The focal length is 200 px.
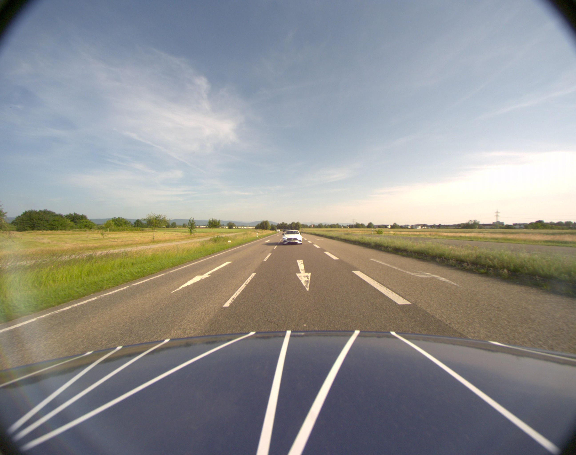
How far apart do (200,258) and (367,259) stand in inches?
376

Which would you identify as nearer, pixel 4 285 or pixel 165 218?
pixel 4 285

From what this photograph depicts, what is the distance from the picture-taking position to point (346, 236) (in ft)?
78.0

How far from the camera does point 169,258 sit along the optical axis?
1226cm

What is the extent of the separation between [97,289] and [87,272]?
2641 millimetres

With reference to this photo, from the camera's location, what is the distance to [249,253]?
14054 mm

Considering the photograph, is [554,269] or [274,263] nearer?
[554,269]

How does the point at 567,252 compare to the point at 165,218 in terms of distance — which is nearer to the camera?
the point at 567,252

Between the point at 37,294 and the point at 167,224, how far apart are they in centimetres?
3170

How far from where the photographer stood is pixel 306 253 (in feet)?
42.6

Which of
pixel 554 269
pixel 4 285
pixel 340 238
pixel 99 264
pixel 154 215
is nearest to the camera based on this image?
pixel 554 269

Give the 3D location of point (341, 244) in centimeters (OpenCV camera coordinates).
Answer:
(478, 137, 1842)

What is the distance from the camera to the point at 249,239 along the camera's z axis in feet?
105

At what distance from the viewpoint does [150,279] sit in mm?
7551

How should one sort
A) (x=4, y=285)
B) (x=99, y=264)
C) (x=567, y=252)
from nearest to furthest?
1. (x=4, y=285)
2. (x=99, y=264)
3. (x=567, y=252)

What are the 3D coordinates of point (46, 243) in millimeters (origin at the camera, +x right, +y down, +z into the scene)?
(-37467, 2114, 31224)

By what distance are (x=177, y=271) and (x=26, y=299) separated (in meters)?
4.08

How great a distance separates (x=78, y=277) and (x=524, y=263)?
1463cm

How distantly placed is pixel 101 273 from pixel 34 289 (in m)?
1.98

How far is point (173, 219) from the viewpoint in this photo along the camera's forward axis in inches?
1419

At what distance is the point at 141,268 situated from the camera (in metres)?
9.17

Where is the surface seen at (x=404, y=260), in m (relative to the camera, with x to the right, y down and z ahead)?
(5.46, 1.44, 9.58)

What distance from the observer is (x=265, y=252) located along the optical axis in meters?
14.6
